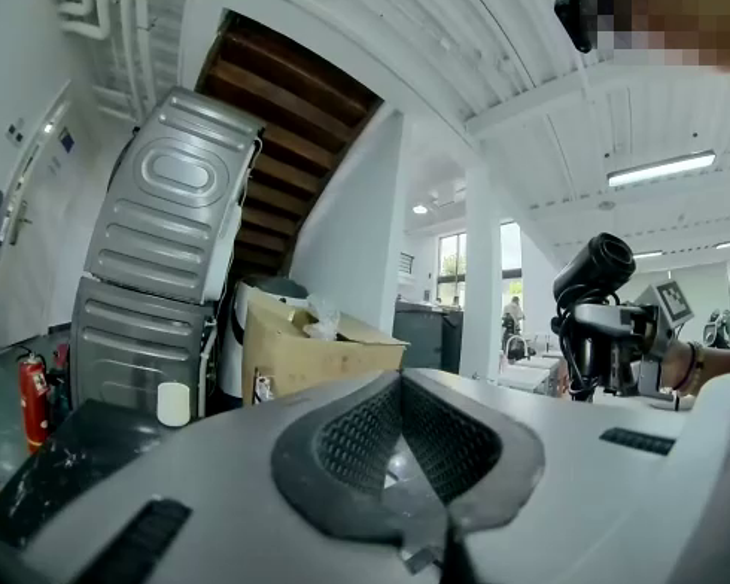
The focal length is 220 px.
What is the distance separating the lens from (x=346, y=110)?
55.77 inches

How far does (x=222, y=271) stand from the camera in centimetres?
86.1

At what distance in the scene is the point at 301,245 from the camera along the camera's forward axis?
2.481m

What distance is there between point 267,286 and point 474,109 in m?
2.187

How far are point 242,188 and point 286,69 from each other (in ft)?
3.177

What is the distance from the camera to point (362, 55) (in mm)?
919

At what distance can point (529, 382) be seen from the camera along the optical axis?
59.60 inches

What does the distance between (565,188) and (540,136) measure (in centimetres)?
113.7

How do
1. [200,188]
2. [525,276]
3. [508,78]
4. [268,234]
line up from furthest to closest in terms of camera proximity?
[525,276]
[268,234]
[508,78]
[200,188]

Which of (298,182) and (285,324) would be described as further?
(298,182)

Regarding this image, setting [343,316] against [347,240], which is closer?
[343,316]

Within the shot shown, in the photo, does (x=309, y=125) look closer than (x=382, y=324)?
No

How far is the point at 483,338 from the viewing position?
1565mm

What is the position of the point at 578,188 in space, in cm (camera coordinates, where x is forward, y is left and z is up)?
(194.3, -274.8, 127.7)

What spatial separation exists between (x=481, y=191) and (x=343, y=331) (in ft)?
5.643

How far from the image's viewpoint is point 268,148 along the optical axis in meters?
1.575

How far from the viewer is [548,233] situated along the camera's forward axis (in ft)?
10.674

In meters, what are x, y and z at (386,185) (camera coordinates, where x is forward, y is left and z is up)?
(1.365, -0.133, 0.699)

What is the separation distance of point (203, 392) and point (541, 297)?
5.907m

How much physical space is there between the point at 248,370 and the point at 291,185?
1607 millimetres

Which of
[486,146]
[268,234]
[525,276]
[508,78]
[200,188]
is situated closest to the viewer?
[200,188]

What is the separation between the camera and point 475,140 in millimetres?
1562

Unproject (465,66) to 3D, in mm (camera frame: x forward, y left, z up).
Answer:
(1012, -670, 1581)
